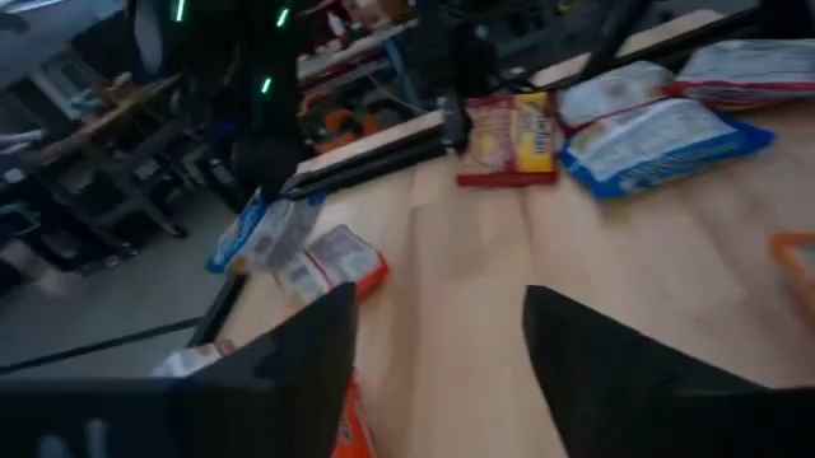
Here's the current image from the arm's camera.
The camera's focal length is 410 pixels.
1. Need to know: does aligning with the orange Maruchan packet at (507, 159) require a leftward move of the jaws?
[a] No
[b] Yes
[a] No
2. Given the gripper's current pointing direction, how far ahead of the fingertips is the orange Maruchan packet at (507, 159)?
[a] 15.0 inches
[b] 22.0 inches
[a] 15.0 inches
